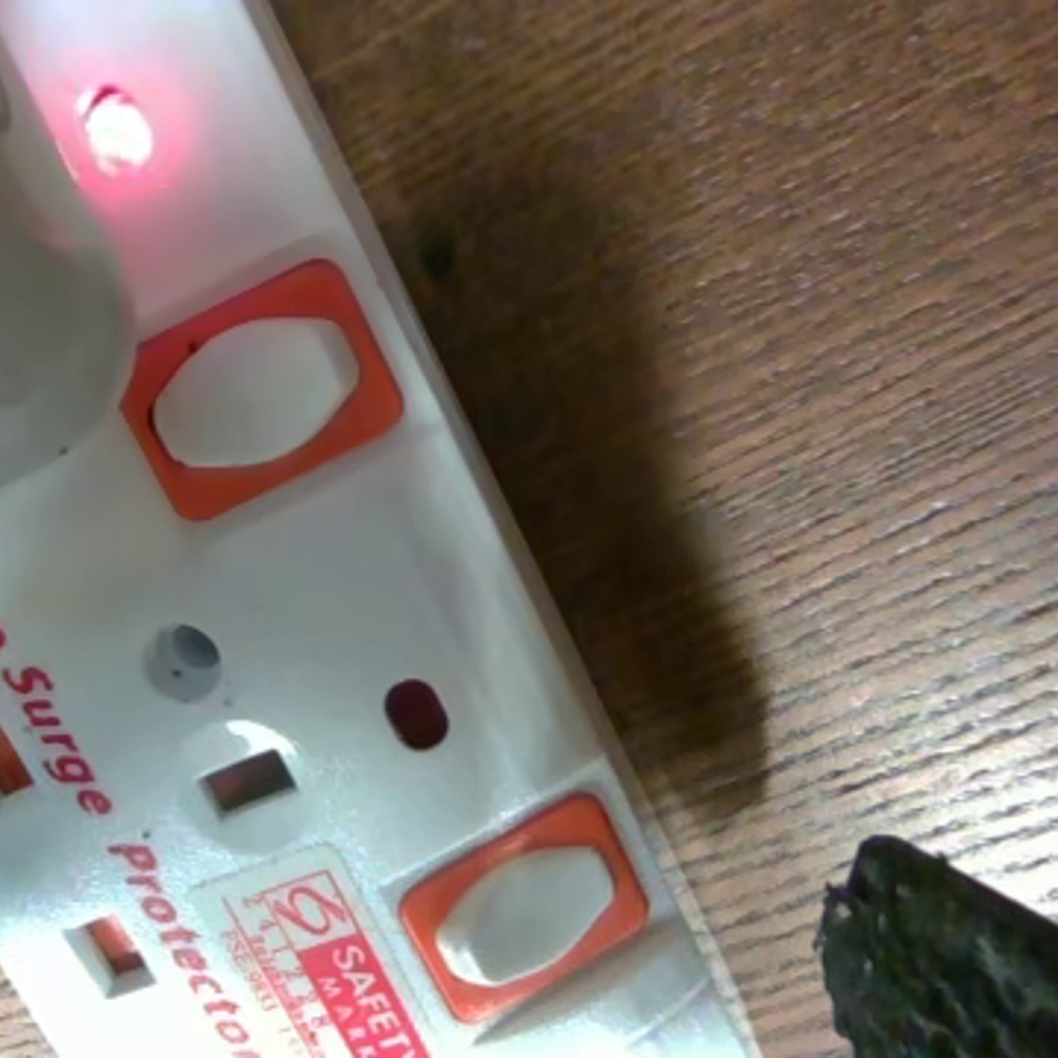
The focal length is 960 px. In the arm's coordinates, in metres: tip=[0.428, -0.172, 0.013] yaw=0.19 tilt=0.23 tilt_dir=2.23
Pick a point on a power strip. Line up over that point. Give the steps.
Power strip: at (257, 677)
Where the gripper would land: (392, 876)
Error right in the image: about -0.011 m
Error up in the image: about 0.023 m
Image right, in the arm's axes = (cos(yaw), sin(yaw)) = (cos(0.19), sin(0.19)) = (0.982, 0.189)
Image up, in the arm's axes = (-sin(yaw), cos(yaw)) = (-0.189, 0.982)
Move = error right * image right + error up * image up = -0.011 * (0.982, 0.189) + 0.023 * (-0.189, 0.982) = (-0.015, 0.021) m
New position = tip + move = (0.428, -0.172) + (-0.015, 0.021) = (0.413, -0.151) m
Distance to move = sqrt((-0.015)^2 + 0.021^2) = 0.026 m
Lined up before the move (within 0.02 m)? 0.026 >= 0.02, so no
